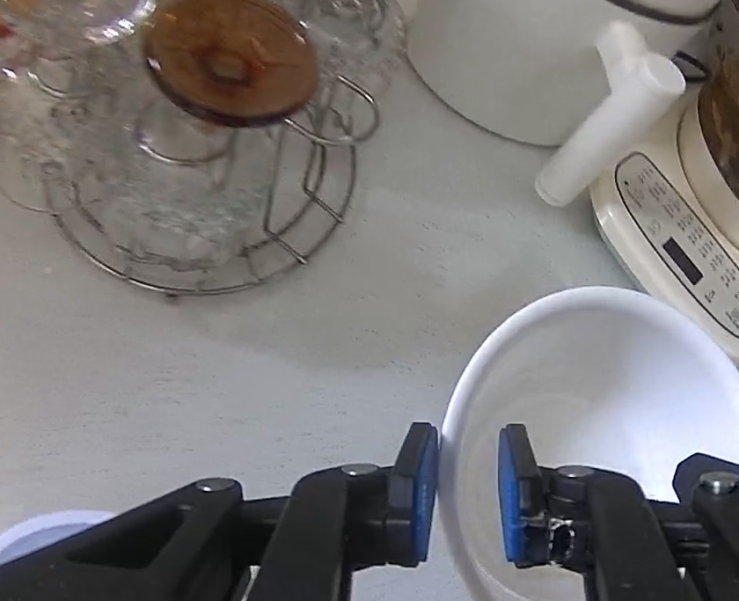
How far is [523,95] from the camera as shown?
1.173 ft

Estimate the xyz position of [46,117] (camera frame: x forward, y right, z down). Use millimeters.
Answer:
(225, -125, -68)

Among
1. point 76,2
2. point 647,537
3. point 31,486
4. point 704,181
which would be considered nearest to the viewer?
point 647,537

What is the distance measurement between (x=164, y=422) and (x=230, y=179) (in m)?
0.112

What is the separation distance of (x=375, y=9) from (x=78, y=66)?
13.3 cm

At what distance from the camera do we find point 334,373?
312 millimetres

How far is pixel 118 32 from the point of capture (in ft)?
0.635

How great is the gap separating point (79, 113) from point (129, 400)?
12.5 centimetres

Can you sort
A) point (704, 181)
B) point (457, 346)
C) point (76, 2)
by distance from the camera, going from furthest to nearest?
point (704, 181)
point (457, 346)
point (76, 2)

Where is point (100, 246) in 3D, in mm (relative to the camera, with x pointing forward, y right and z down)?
(300, -130, -25)

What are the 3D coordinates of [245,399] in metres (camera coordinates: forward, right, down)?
(0.295, -0.057, 0.044)

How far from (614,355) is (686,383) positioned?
0.085 feet

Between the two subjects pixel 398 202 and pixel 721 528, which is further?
pixel 398 202

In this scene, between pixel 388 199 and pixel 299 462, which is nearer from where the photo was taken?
pixel 299 462

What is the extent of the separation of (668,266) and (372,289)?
0.171 meters

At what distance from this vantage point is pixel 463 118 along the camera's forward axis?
1.322ft

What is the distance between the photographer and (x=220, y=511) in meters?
0.092

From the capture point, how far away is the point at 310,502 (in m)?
0.095

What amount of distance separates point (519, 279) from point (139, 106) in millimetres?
231

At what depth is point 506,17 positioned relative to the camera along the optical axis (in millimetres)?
322

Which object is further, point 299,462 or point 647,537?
point 299,462

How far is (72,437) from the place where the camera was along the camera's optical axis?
265mm

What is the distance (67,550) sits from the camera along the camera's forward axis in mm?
76
